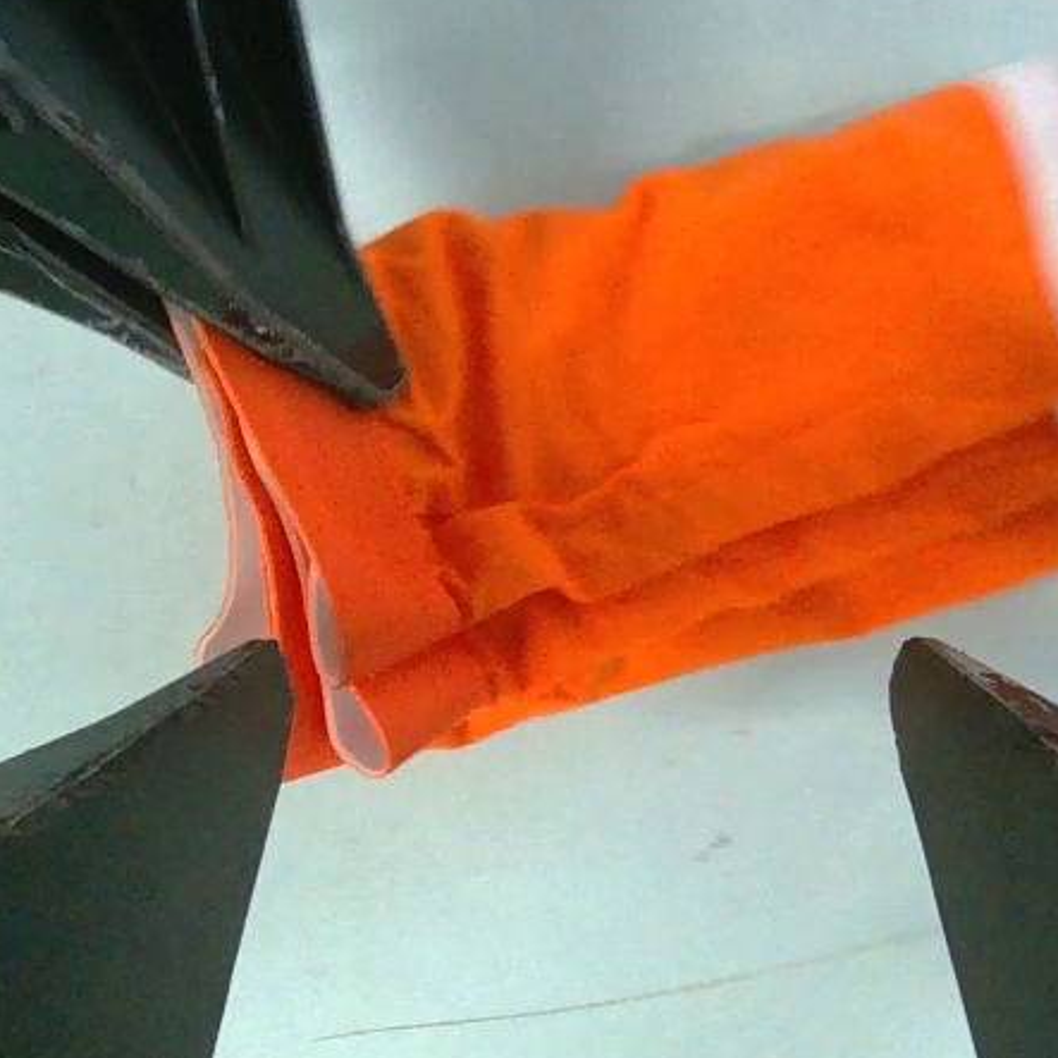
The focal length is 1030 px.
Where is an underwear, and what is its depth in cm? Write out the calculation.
Location: (820, 395)
Edge pixels: (625, 193), (761, 653)
Span in the image = sqrt((761 - 625)^2 + (653 - 193)^2) = 480 px
Actual span ≈ 10.0 cm
Distance = focal length * actual span / span in the image = 1030 * 10.0 / 480 = 21.5 cm
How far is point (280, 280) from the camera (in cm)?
15.5
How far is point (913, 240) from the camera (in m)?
0.21
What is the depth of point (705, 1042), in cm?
22.8
